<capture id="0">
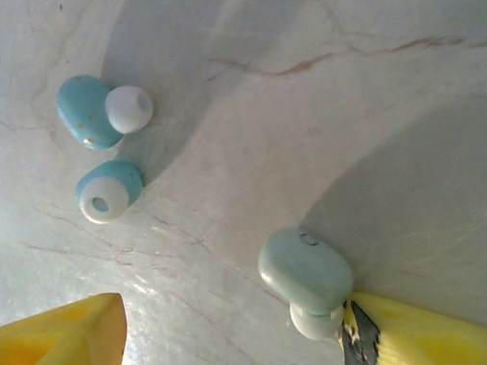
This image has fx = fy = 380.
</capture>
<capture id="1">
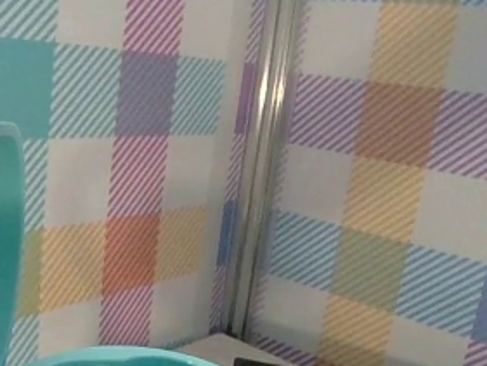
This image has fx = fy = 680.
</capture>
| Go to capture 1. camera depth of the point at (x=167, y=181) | 0.79 m |
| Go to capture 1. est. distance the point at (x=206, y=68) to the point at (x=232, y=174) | 0.15 m |
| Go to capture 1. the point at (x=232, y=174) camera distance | 0.90 m |
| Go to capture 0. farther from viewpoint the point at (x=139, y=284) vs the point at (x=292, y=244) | The point at (x=139, y=284) |
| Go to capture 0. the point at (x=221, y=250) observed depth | 0.11 m |
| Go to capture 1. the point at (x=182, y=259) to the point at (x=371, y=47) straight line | 0.33 m |
